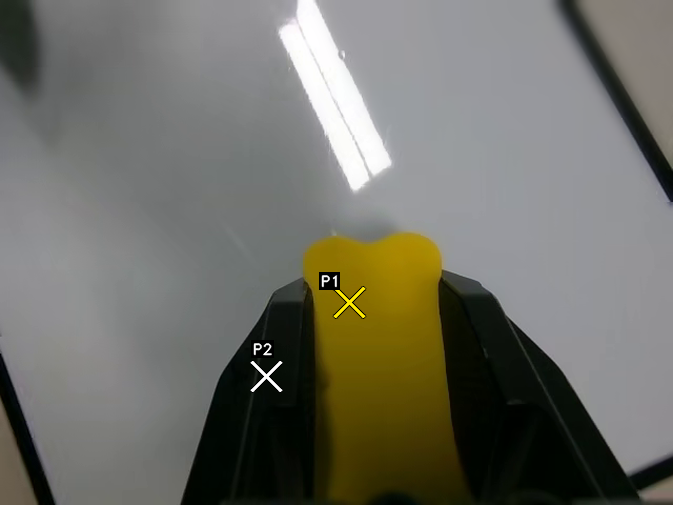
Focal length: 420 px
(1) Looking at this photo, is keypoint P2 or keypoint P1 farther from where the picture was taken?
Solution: Keypoint P1
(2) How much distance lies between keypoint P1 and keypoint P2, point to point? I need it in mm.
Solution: 29 millimetres
